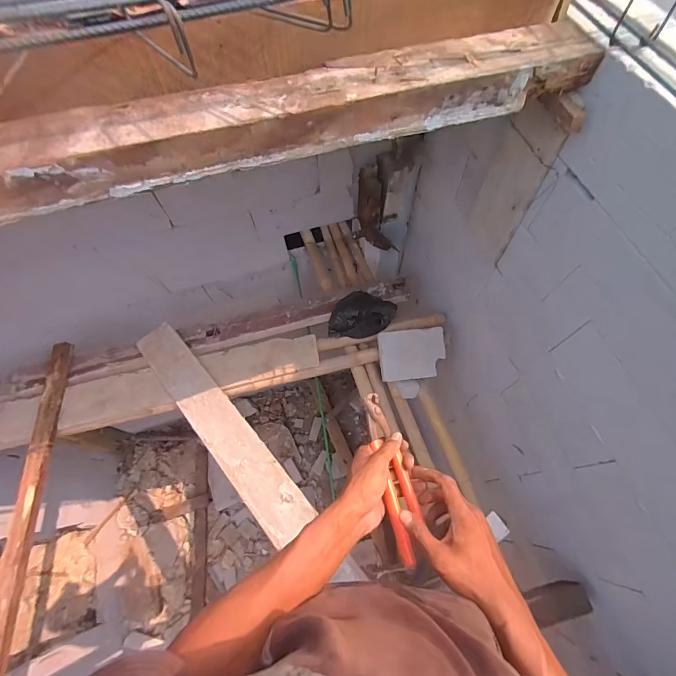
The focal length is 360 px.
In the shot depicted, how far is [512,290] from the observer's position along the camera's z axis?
1.051m

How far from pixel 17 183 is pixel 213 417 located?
3.444 ft

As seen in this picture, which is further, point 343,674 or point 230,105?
point 230,105

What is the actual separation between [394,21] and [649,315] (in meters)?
0.695

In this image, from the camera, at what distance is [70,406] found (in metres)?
1.495

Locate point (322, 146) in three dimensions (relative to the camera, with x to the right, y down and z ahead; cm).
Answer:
(-2.2, -31.5, 57.8)

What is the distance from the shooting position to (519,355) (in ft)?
3.785

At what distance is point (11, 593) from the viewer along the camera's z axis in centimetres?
121.7

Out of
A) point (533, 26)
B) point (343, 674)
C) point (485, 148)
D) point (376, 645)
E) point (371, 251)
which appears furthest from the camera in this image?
point (371, 251)

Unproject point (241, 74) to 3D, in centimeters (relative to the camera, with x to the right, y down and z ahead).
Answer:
(-14.9, -41.7, 55.8)

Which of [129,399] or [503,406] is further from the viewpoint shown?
[129,399]

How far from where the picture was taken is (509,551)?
4.621 ft

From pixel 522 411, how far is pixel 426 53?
109.0 cm

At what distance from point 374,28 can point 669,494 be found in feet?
3.439

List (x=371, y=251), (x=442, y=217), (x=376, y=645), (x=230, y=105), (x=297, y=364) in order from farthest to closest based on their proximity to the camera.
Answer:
(x=371, y=251) > (x=297, y=364) > (x=442, y=217) > (x=230, y=105) > (x=376, y=645)

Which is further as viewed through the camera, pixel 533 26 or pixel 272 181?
pixel 272 181

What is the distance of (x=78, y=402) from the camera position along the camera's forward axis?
151.8 centimetres

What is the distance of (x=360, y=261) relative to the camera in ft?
6.020

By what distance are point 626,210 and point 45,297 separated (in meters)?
2.066

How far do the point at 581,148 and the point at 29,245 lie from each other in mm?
1749

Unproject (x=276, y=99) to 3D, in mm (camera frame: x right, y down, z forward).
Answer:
(-90, -360, 532)

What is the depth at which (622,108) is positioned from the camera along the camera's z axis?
0.574m

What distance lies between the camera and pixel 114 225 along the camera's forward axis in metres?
1.396
